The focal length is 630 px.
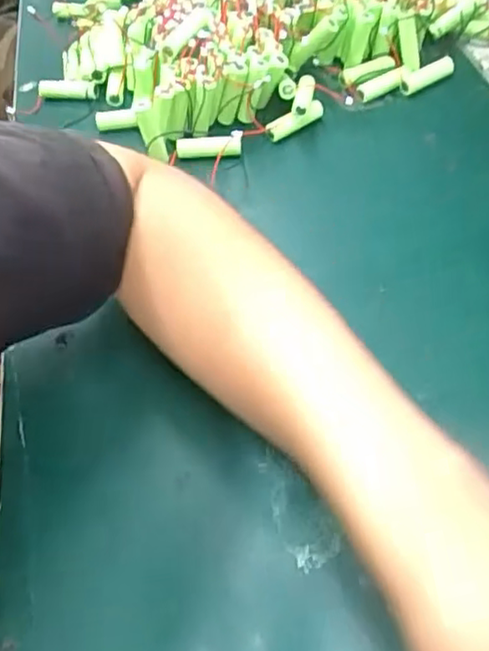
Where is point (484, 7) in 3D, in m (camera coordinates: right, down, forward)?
(0.215, -0.285, 0.551)

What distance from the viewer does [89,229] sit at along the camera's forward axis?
286mm

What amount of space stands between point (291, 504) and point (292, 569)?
31mm

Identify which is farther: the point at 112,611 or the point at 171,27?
the point at 171,27

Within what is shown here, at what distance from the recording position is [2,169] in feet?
0.835

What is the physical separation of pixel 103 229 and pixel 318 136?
25.8 cm

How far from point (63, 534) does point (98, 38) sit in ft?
1.464

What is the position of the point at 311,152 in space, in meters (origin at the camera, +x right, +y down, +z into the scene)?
(0.052, -0.135, 0.487)

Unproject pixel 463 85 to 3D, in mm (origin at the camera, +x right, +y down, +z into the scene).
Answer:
(189, -207, 531)

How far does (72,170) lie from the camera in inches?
11.11

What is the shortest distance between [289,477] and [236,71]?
31.4cm

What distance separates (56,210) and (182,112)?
0.255 meters

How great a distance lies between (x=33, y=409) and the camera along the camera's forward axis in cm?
37.1

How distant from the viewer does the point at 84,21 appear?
58.3 cm

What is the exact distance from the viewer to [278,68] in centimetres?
49.4

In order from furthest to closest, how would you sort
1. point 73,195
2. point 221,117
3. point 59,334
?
point 221,117
point 59,334
point 73,195

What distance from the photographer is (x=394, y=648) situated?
277 millimetres

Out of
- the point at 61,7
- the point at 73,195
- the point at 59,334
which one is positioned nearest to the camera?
the point at 73,195

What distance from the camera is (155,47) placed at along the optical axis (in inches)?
19.91

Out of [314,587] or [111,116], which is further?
[111,116]

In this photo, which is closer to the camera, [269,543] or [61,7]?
[269,543]

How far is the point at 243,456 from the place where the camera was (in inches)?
13.26
